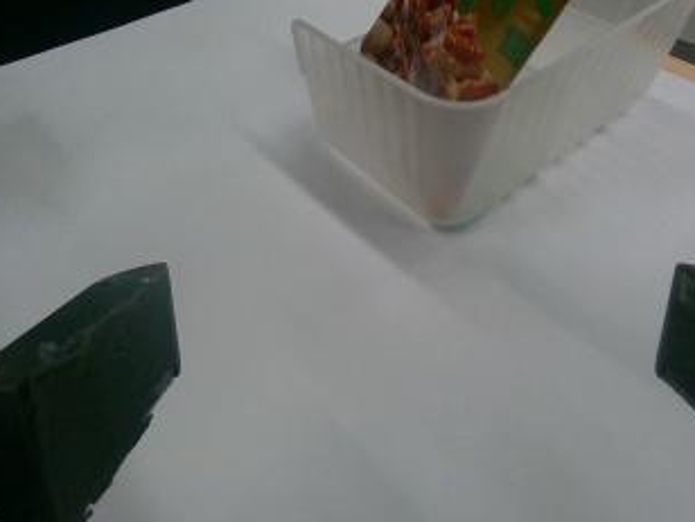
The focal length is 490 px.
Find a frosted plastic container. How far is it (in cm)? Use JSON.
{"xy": [450, 154], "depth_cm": 22.5}
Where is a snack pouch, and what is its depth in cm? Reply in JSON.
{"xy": [459, 30], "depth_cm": 23.9}
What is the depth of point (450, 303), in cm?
25.0
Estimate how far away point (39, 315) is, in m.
0.26
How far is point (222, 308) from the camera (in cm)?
25.4
